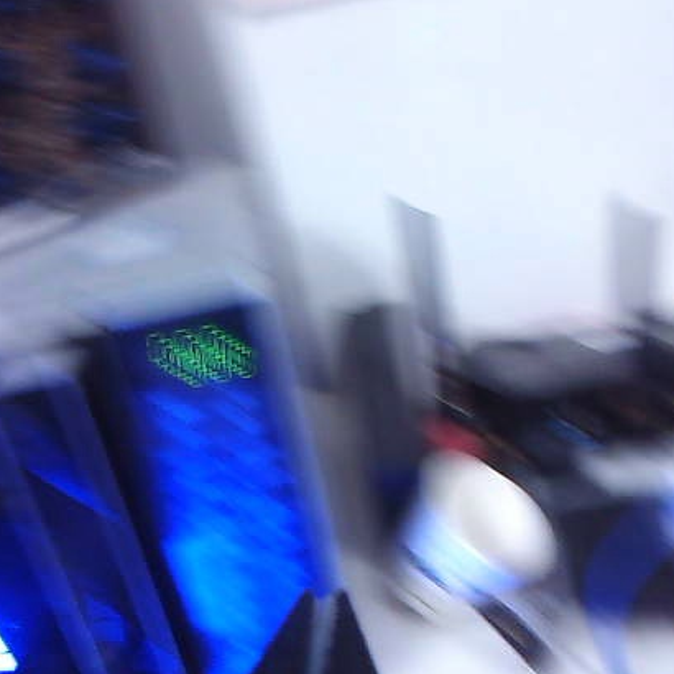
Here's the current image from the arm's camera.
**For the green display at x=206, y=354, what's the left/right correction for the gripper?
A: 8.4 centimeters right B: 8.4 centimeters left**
B

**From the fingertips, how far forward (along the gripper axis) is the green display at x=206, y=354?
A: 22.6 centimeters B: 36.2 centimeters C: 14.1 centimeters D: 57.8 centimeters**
A

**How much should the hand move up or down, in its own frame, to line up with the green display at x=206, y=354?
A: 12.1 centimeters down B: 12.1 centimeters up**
A

